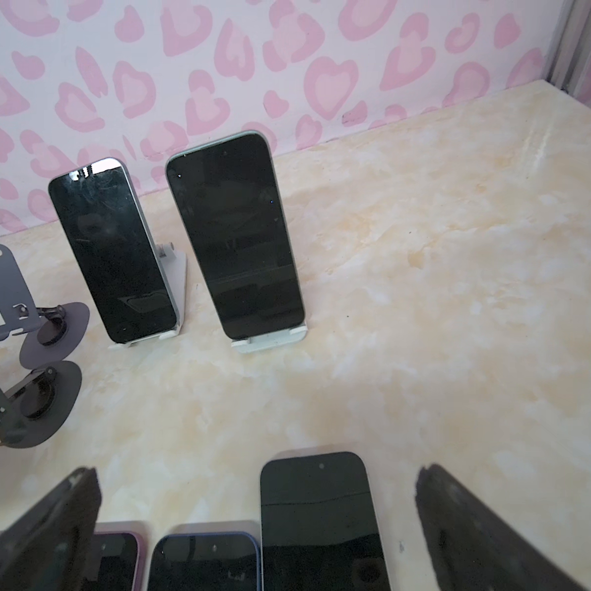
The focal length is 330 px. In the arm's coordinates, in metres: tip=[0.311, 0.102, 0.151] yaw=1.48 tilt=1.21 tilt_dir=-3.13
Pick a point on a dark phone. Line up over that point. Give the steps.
Dark phone: pixel (321, 546)
Spot straight below the gripper: (319, 552)
Gap right in the picture ≈ 0.002 m
Gap up in the picture ≈ 0.002 m
Picture right, in the arm's axes = (cos(yaw), sin(yaw)) = (cos(1.48), sin(1.48)) = (0.091, 0.996)
Picture up, in the arm's axes = (-sin(yaw), cos(yaw)) = (-0.996, 0.091)
Move = gap right × picture right + gap up × picture up = 0.002 × (0.091, 0.996) + 0.002 × (-0.996, 0.091) = (-0.002, 0.002) m
New position = tip + move = (0.311, 0.102) + (-0.002, 0.002) = (0.309, 0.104) m
Distance to move = √((-0.002)² + 0.002²) = 0.003 m
Lined up before the move (within 0.02 m)? 0.003 < 0.02, so yes
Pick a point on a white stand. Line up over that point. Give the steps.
White stand: pixel (288, 335)
Spot straight below the gripper: (319, 552)
Gap right in the picture ≈ -0.008 m
Gap up in the picture ≈ 0.140 m
Picture right, in the arm's axes = (cos(yaw), sin(yaw)) = (cos(1.48), sin(1.48)) = (0.091, 0.996)
Picture up, in the arm's axes = (-sin(yaw), cos(yaw)) = (-0.996, 0.091)
Move = gap right × picture right + gap up × picture up = -0.008 × (0.091, 0.996) + 0.140 × (-0.996, 0.091) = (-0.140, 0.005) m
New position = tip + move = (0.311, 0.102) + (-0.140, 0.005) = (0.171, 0.107) m
Distance to move = √((-0.140)² + 0.005²) = 0.140 m
Lined up before the move (within 0.02 m)? 0.140 ≥ 0.02, so no
